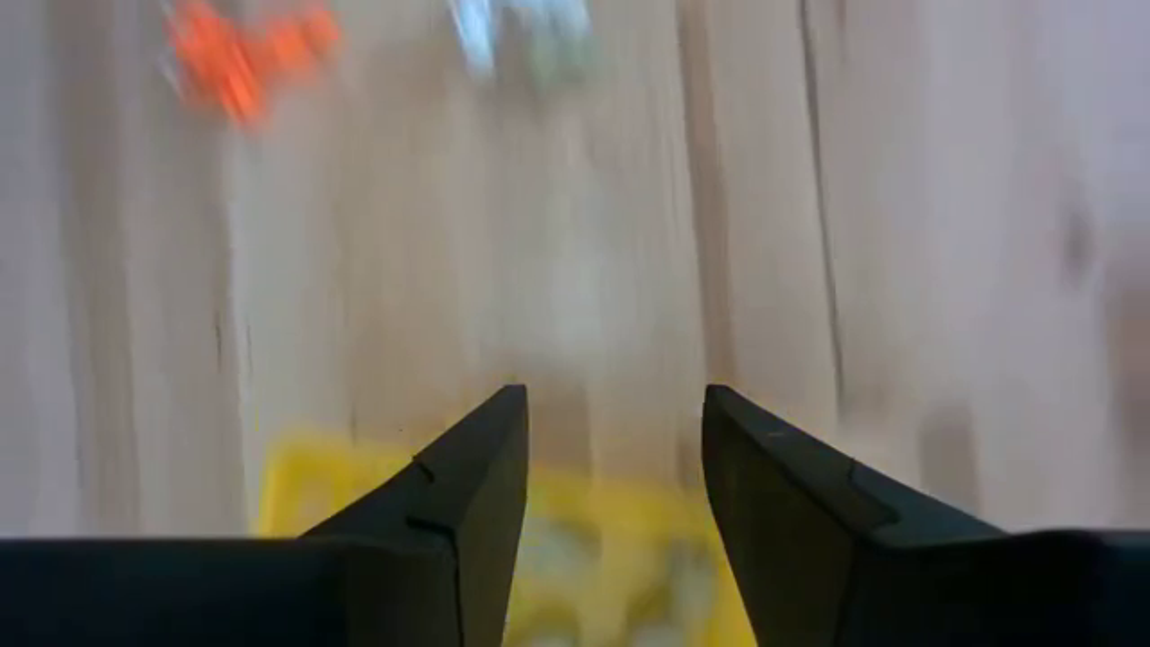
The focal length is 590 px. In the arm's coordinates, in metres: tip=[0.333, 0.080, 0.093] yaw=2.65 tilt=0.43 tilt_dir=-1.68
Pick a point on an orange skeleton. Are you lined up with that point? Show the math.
Orange skeleton: pixel (238, 60)
Spot straight below the gripper: (647, 381)
Gap right in the image ≈ -0.151 m
Gap up in the image ≈ 0.119 m
Image right, in the arm's axes = (cos(yaw), sin(yaw)) = (cos(2.65), sin(2.65)) = (-0.882, 0.472)
Image up, in the arm's axes = (-sin(yaw), cos(yaw)) = (-0.472, -0.882)
Move = gap right * image right + gap up * image up = -0.151 * (-0.882, 0.472) + 0.119 * (-0.472, -0.882) = (0.077, -0.176) m
Target = tip + move = (0.333, 0.080) + (0.077, -0.176) = (0.410, -0.096) m
Length of the move = sqrt(0.077^2 + (-0.176)^2) = 0.192 m
Lined up (within 0.02 m)? 0.192 >= 0.02, so no
